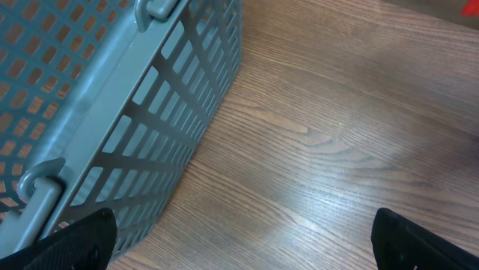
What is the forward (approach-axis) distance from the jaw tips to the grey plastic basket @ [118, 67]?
6.2 centimetres.
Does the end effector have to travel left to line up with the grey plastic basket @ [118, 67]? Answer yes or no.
Yes.
